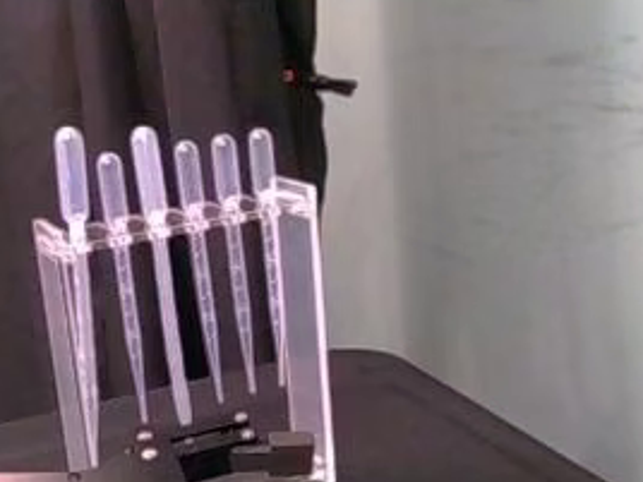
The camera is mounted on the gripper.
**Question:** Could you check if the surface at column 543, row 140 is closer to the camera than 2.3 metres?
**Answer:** Yes

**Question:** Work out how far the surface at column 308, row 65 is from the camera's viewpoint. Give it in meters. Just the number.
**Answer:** 1.21

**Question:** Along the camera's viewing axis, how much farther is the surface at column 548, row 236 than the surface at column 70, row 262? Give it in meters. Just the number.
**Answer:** 0.56

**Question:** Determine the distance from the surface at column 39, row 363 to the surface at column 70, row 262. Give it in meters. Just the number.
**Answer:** 0.80

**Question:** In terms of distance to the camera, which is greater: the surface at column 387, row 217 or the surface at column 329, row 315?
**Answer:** surface at column 329, row 315

